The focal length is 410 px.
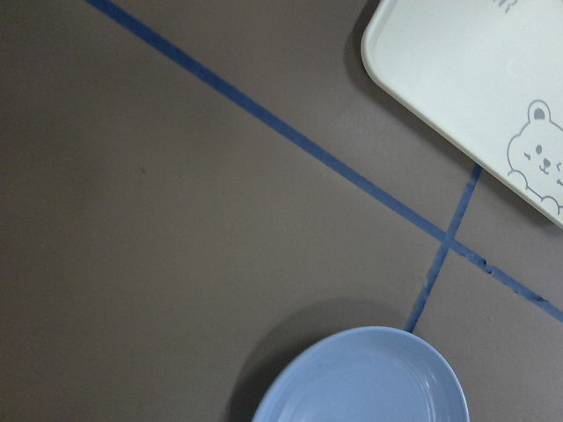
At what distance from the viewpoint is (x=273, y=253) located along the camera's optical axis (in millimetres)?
318

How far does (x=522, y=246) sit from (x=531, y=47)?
0.649 feet

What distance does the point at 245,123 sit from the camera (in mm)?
312

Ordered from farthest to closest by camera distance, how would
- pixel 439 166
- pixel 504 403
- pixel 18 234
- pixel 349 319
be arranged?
pixel 504 403 > pixel 439 166 > pixel 349 319 > pixel 18 234

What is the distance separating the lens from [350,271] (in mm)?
340

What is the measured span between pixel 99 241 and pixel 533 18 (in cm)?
45.0

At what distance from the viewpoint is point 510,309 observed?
1.311 feet

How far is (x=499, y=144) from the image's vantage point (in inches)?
15.37

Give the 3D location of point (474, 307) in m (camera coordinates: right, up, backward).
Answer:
(0.181, -0.088, -0.385)

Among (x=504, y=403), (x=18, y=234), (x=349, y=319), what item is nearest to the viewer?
(x=18, y=234)

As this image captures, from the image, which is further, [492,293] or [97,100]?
[492,293]

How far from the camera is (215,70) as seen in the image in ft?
1.004

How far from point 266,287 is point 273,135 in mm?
118

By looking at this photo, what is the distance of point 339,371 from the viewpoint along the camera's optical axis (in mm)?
329

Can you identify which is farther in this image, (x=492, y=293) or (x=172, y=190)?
(x=492, y=293)

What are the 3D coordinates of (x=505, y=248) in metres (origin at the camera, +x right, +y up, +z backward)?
(0.217, -0.034, -0.397)

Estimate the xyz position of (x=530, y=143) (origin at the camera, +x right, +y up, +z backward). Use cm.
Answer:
(24.6, 6.9, -40.4)

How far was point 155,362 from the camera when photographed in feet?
0.943

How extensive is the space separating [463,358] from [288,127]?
26.6cm

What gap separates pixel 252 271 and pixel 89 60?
0.187m

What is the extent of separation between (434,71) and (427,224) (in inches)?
5.37

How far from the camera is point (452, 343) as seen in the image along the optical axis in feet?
1.233

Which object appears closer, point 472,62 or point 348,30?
point 348,30
